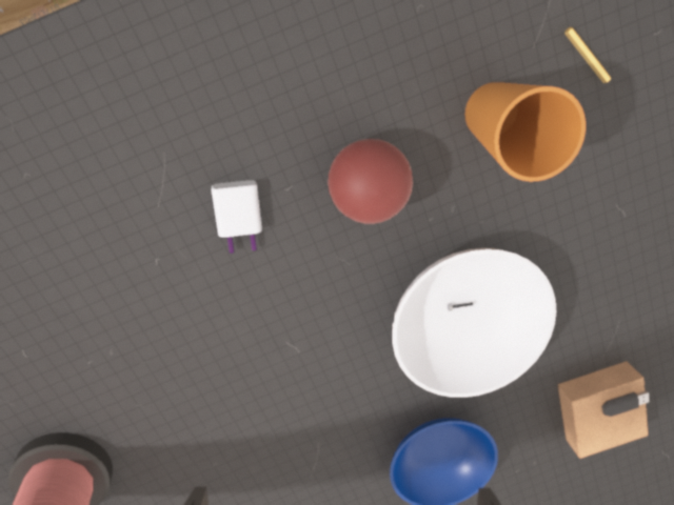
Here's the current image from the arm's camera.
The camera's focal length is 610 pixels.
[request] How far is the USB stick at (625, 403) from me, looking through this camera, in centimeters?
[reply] About 61.1 centimeters from the camera.
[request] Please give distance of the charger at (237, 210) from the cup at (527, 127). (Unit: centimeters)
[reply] I get 24.4 centimeters.
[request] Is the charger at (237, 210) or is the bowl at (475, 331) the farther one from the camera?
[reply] The bowl is farther.
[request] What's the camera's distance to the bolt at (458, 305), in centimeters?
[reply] That's 57.2 centimeters.
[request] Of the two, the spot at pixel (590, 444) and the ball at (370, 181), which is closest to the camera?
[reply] Closer: the ball at (370, 181)
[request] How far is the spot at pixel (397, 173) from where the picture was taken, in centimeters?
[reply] Around 45.6 centimeters.
